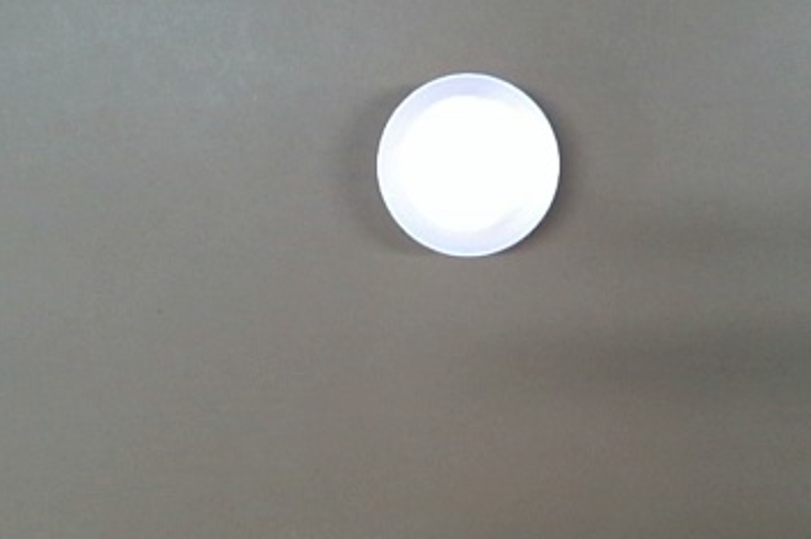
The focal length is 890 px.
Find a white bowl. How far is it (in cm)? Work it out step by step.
Pixel: (467, 149)
Edge pixels: (378, 164), (558, 164)
Apparent span = 558 - 378 = 180 px
Physical span: about 12.2 cm
Distance from the camera = focal length * physical span / apparent span = 890 * 12.2 / 180 = 60.3 cm
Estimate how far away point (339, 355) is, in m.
0.649
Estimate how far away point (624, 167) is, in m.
0.627
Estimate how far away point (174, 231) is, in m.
0.634
